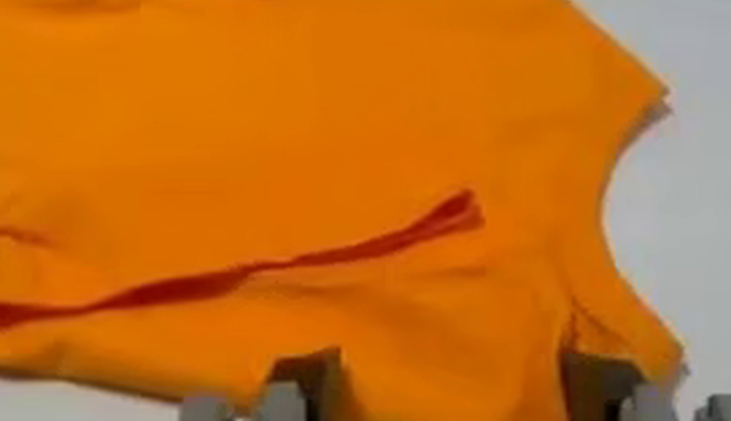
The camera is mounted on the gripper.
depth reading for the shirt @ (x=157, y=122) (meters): 0.37
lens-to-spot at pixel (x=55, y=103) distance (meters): 0.39
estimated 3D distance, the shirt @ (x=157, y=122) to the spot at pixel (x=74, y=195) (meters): 0.06
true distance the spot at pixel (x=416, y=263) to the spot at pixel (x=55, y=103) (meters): 0.20
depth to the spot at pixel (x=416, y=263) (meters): 0.28
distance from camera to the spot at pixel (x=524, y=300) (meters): 0.26
